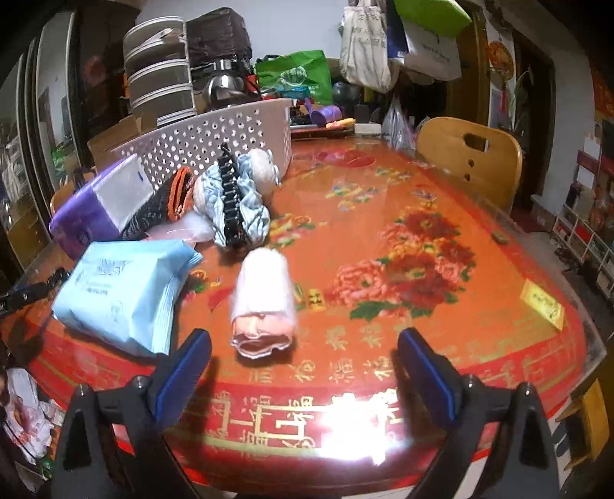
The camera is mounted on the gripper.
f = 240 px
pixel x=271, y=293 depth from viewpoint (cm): 12.2
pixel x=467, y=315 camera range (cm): 12.6
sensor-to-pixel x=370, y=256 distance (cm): 18.2
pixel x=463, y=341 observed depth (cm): 11.3
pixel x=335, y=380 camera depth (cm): 11.0
